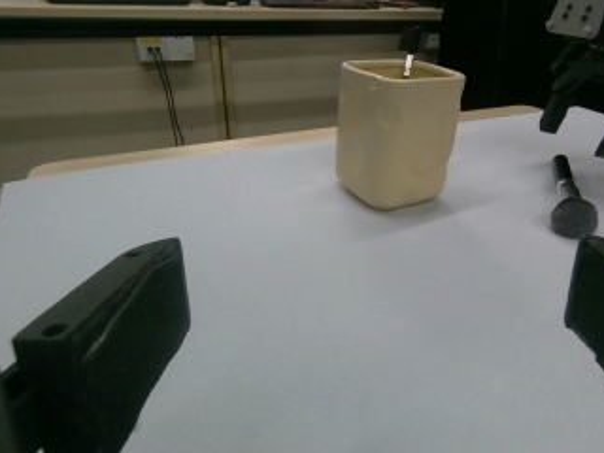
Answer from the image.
From the look of it, the cup at pixel (397, 133) is twelve inches from the camera.
The distance from the camera to point (567, 263) comes out to eleven inches.
Going straight from the brush at pixel (570, 201) to the cup at pixel (397, 133) covers six inches.
Between point (299, 119) and the brush at pixel (570, 201), the one closer to the camera is the brush at pixel (570, 201).
